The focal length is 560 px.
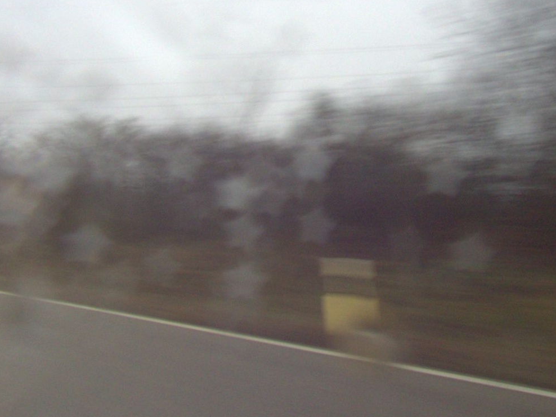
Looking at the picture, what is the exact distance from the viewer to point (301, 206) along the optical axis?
12.8 metres

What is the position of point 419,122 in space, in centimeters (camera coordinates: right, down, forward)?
(300, -178, 1189)

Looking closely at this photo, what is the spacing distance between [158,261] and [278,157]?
4014 millimetres

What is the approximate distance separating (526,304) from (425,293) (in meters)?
1.58

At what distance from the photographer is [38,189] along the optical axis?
2163 centimetres

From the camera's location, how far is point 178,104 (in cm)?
1605

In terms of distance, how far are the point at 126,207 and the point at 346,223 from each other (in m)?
8.01

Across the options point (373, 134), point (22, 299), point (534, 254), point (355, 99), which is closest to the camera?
point (534, 254)

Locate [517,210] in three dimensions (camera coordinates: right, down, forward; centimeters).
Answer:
(435, 4, 1020)

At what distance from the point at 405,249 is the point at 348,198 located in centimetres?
197

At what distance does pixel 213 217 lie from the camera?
47.8ft

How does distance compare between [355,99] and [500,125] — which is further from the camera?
[355,99]

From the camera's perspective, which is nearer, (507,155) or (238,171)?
(507,155)

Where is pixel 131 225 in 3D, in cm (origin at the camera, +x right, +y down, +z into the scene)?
(-439, 51, 1691)

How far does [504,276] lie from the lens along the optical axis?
8686 mm

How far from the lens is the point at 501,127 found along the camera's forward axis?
10.4m

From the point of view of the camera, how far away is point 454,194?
10627mm

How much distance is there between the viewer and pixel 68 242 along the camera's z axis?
18440 mm

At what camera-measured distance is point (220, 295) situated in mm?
11384

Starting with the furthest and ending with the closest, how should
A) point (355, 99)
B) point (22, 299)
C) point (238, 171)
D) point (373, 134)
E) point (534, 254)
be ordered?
point (238, 171) → point (355, 99) → point (373, 134) → point (22, 299) → point (534, 254)

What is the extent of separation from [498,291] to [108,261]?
1078 centimetres

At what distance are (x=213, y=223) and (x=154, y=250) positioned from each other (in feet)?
5.98

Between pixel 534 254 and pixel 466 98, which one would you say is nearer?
pixel 534 254
